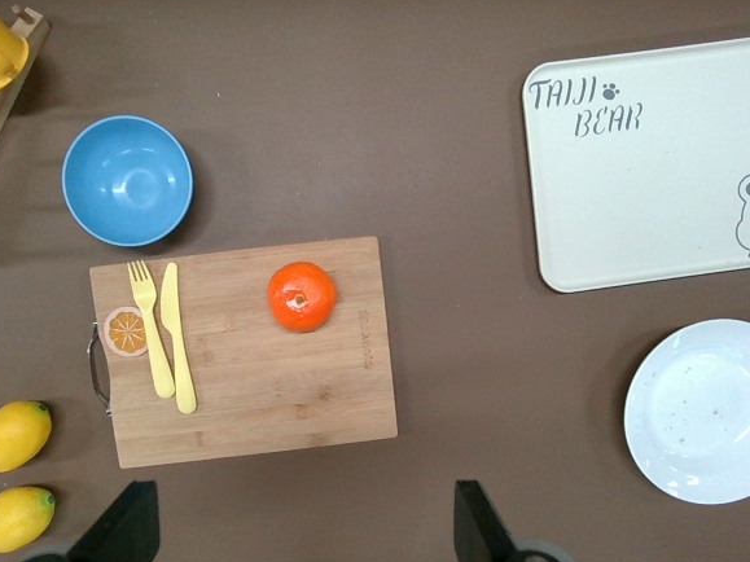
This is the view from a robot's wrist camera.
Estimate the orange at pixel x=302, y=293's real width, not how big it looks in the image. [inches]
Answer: 3 inches
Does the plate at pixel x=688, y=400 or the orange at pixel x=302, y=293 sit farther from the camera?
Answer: the plate
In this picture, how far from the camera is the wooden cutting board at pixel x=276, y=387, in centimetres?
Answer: 58 centimetres
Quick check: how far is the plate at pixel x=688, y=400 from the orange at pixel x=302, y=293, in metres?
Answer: 0.50 metres
